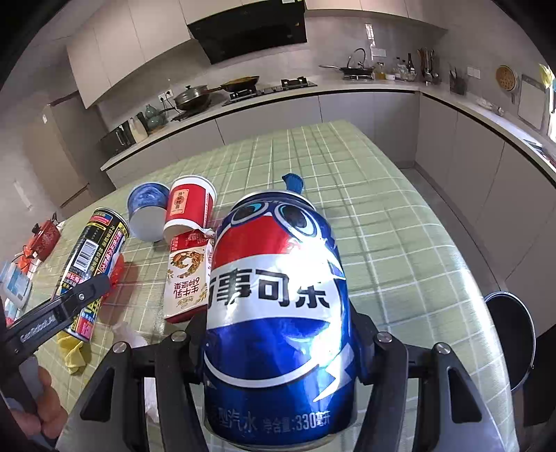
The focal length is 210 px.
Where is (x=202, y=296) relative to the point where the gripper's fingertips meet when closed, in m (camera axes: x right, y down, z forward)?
(-0.064, 0.009, 0.029)

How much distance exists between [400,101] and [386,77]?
39.2cm

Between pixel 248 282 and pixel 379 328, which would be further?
pixel 379 328

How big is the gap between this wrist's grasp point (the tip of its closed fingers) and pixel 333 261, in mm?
53

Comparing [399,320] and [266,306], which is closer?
[266,306]

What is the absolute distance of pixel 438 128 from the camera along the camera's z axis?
1.063 metres

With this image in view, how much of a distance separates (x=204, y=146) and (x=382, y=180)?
5.035ft

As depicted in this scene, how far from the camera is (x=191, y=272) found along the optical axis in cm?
18.8

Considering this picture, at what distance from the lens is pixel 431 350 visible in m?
0.064

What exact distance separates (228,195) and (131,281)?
19.3 cm

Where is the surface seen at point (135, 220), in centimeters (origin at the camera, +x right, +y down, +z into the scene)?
(-19.3, -2.5, 23.6)

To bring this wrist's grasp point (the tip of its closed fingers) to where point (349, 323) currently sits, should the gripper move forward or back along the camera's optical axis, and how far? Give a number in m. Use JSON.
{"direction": "back", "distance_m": 0.051}

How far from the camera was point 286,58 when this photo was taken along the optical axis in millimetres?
1361

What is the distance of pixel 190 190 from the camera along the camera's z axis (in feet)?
0.789

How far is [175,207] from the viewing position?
225 mm

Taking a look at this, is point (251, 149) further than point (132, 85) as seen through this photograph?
No

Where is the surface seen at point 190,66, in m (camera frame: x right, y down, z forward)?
(-0.808, -1.567, 1.321)

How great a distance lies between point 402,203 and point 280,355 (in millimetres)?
238

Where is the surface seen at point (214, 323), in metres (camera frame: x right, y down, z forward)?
(-0.024, 0.031, 0.072)

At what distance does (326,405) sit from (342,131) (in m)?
0.474

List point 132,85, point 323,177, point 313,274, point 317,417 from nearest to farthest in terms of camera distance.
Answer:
point 317,417, point 313,274, point 323,177, point 132,85

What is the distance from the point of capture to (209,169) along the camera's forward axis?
15.81 inches

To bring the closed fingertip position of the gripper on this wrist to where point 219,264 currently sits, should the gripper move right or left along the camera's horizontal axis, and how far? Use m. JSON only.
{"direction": "left", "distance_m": 0.026}

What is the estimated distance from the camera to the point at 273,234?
0.273ft

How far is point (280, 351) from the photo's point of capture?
6.3 cm

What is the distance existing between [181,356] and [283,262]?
0.054m

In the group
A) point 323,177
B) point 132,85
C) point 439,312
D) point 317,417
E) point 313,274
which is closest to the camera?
point 317,417
